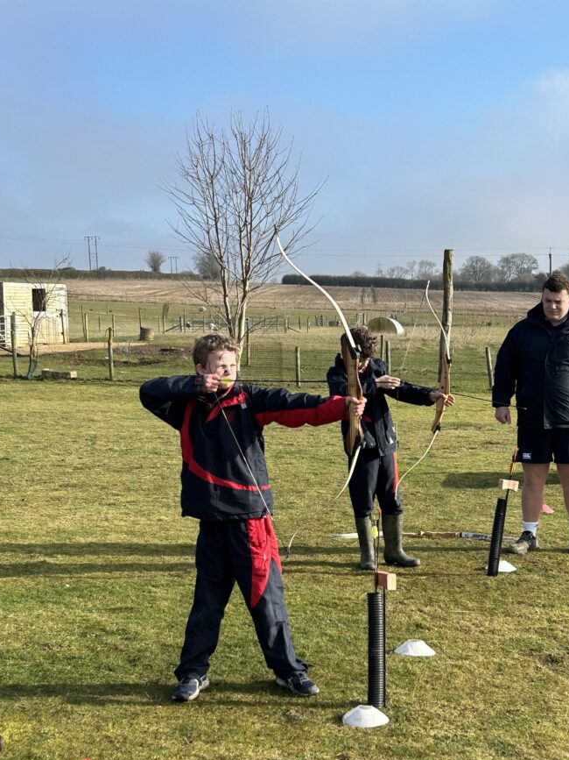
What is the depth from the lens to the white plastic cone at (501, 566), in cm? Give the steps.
Edges: (486, 573), (516, 568)
Real span across the view ≈ 24.3 cm
Apparent span = √((516 − 486)² + (573 − 568)²) = 30 px
Focal length ≈ 870 px
Depth = focal length × real span / apparent span = 870 × 24.3 / 30 = 704.7 cm
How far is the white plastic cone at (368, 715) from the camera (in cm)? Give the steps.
Edges: (341, 721), (389, 719)
Real span across the view ≈ 23.8 cm
Apparent span = √((389 − 341)² + (721 − 719)²) = 48 px
Depth = focal length × real span / apparent span = 870 × 23.8 / 48 = 431.4 cm
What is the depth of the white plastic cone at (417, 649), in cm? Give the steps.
Edges: (394, 650), (434, 650)
Real span across the view ≈ 24.4 cm
Apparent span = 434 − 394 = 40 px
Depth = focal length × real span / apparent span = 870 × 24.4 / 40 = 530.7 cm
